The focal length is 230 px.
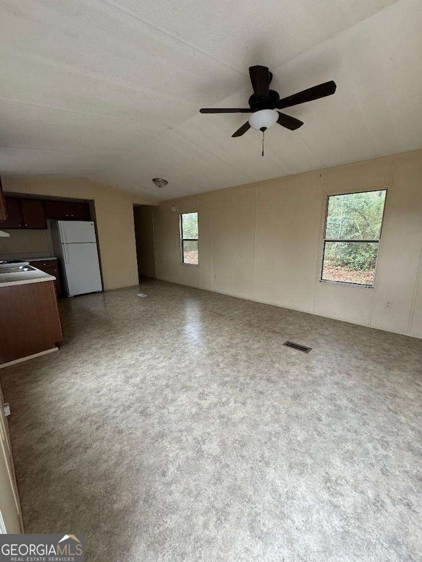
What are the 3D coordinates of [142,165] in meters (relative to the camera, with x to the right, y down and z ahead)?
(-1.26, -2.13, 4.14)

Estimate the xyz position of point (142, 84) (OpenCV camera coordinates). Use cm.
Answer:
(-56, -163, 187)

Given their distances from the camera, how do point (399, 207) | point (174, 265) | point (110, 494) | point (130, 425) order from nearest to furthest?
1. point (110, 494)
2. point (130, 425)
3. point (399, 207)
4. point (174, 265)

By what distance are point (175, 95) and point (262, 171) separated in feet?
7.37

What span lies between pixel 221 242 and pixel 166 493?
462 centimetres

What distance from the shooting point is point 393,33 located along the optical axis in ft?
4.91

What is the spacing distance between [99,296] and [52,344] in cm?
271

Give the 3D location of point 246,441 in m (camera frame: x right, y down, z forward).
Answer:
(0.25, 1.16, 1.62)

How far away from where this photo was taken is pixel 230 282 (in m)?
5.39

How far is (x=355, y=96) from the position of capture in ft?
6.73

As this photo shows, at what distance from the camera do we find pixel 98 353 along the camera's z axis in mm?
2895

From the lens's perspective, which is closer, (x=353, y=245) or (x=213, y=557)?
(x=213, y=557)

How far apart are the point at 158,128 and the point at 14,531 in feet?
11.4

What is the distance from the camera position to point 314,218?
382 cm

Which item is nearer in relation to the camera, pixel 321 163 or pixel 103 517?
pixel 103 517

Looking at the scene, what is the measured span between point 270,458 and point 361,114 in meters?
3.18

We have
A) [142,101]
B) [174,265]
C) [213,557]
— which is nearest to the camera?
[213,557]

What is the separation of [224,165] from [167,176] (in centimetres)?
133

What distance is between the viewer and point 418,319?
3088 mm

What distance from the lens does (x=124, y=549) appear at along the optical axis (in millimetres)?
1062

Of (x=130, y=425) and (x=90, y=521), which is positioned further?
(x=130, y=425)

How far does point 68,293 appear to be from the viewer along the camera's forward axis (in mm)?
5367

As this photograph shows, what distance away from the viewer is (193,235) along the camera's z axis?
6039mm
